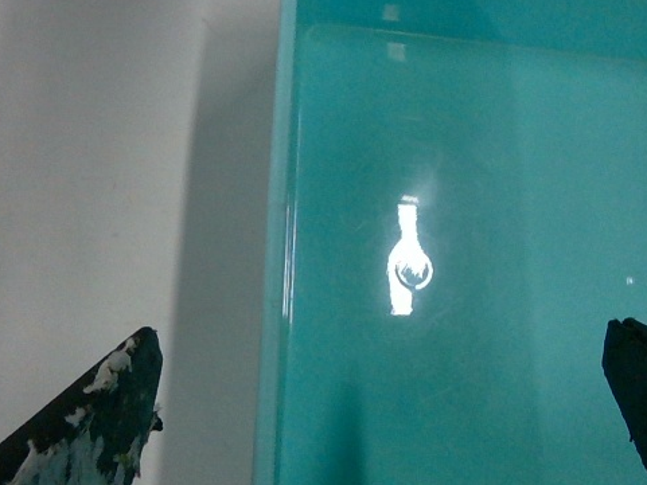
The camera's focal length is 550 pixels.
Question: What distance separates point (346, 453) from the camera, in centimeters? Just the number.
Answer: 19.7

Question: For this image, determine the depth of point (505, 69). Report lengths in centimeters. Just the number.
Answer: 24.5

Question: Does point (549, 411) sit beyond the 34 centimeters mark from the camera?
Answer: No

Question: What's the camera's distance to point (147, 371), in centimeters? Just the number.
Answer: 9.5

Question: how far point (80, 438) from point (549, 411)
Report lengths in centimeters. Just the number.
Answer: 18.6

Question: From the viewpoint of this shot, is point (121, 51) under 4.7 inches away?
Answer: No

